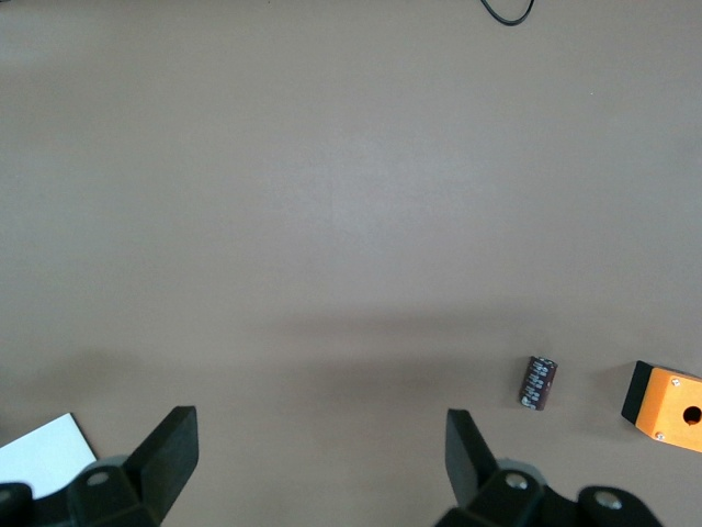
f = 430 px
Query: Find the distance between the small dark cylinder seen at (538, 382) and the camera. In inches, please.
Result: I'd say 20.6 in.
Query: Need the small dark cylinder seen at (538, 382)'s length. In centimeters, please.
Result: About 6.6 cm, I think.
